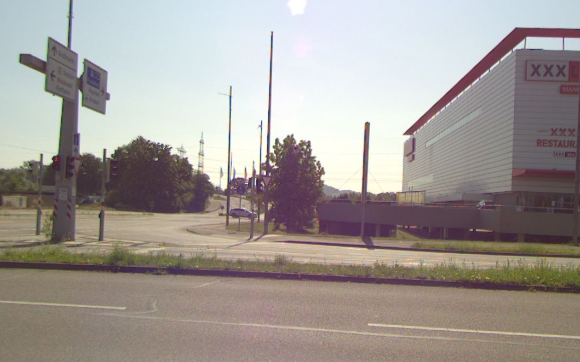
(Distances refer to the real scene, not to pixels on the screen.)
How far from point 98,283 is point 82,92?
14.1m

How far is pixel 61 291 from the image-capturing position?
787cm

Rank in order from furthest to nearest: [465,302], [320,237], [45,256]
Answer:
[320,237], [45,256], [465,302]

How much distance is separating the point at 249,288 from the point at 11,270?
4628mm

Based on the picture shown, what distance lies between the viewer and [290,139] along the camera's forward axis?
44.6 metres

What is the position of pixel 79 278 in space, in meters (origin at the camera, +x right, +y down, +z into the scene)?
(-3.69, 1.64, 9.41)

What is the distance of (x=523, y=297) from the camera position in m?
8.71

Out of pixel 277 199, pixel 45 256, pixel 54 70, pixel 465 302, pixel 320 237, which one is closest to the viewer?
pixel 465 302

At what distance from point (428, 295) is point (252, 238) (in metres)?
18.4

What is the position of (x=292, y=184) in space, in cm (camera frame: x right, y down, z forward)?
(20, 29, 4406)

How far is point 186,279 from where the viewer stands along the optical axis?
30.7 feet

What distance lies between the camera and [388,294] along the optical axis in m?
8.47

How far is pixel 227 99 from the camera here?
46.5 metres

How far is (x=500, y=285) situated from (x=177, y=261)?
20.2 feet

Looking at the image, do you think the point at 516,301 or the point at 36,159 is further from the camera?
the point at 36,159

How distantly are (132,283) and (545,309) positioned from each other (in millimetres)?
6430

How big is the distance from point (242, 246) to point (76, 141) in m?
7.58

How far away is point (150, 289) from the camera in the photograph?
8.34 metres

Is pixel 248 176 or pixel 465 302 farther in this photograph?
pixel 248 176

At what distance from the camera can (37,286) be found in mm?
8264

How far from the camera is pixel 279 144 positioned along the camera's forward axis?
46.3 metres

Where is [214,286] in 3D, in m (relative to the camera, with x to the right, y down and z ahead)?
(-1.23, 1.65, 8.75)

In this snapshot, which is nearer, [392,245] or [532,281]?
[532,281]
